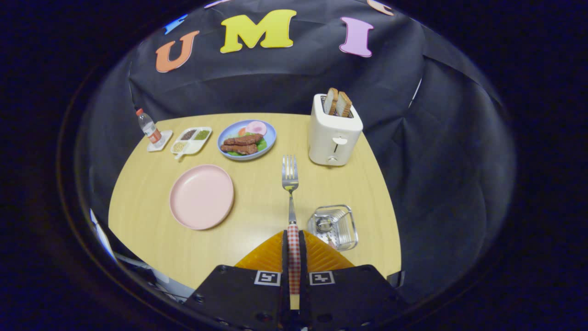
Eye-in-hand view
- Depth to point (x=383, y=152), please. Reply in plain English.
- Point (x=383, y=152) lies at roughly 0.954 meters from the camera.
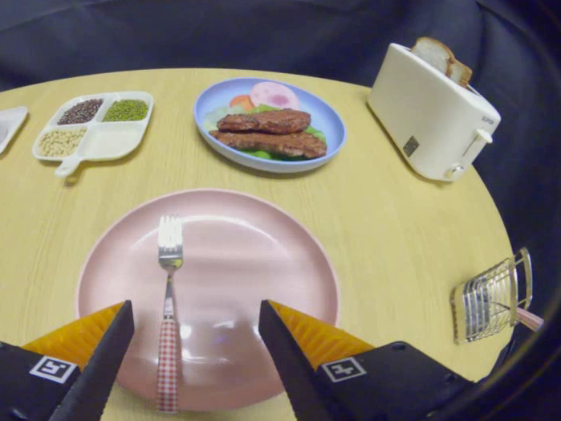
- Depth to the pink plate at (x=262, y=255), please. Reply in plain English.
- The pink plate at (x=262, y=255) lies at roughly 0.224 meters from the camera.
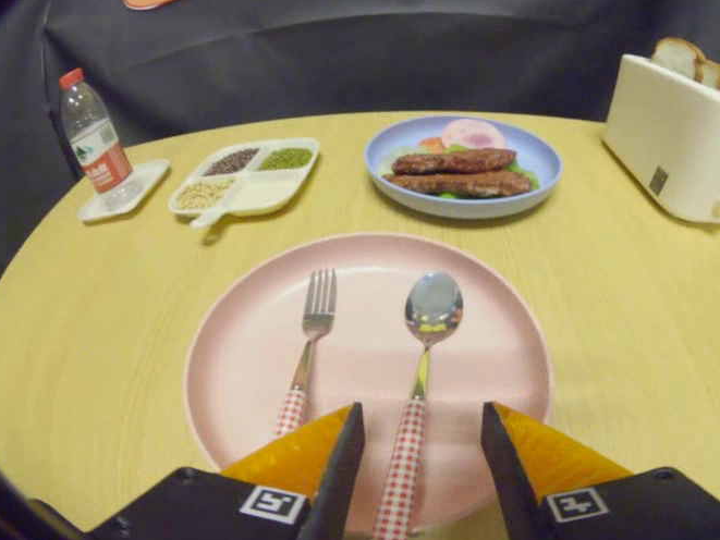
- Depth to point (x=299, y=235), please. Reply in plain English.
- Point (x=299, y=235) lies at roughly 0.305 meters from the camera.
